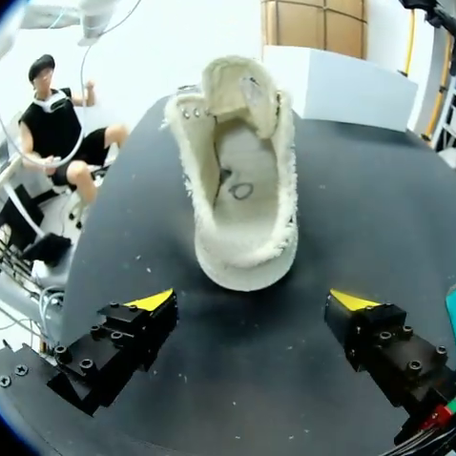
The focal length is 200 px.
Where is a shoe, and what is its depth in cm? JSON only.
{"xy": [216, 121], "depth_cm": 19.7}
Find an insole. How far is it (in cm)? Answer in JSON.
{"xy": [247, 196], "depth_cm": 18.4}
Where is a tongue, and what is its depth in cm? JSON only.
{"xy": [238, 89], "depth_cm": 16.4}
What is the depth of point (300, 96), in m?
0.323
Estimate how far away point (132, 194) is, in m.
0.210
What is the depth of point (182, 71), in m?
1.090
